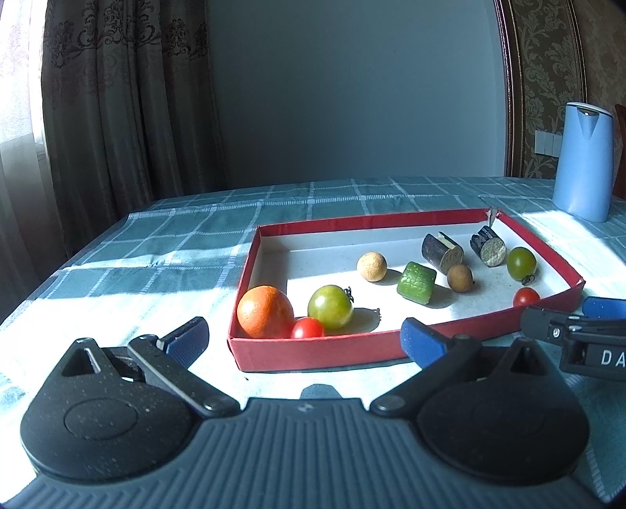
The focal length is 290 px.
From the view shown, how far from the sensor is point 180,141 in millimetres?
1063

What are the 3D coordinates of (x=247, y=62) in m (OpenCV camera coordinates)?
(-0.254, -0.808, 1.065)

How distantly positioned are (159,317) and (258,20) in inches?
49.99

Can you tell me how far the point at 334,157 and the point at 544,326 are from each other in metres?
1.147

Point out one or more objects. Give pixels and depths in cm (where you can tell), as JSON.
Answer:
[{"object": "checked tablecloth", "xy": [156, 243], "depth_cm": 40.6}, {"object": "tall blue jug", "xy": [584, 160]}, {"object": "red tray", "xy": [313, 349], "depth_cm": 17.2}]

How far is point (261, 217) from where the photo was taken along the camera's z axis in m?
0.465

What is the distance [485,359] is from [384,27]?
1.207 m

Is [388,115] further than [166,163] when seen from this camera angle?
Yes

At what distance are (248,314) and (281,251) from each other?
0.511ft

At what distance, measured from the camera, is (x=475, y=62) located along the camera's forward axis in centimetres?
80.2

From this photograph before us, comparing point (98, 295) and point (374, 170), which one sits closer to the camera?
point (98, 295)

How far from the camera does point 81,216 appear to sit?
0.695 meters

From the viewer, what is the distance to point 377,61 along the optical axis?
933 mm

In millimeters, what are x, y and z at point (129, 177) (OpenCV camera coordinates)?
(-535, -215, 754)

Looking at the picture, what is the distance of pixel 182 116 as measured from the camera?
103.3cm

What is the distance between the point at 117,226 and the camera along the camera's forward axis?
1.706 feet

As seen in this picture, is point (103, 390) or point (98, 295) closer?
point (103, 390)

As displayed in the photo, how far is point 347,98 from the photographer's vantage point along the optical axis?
1.036 m
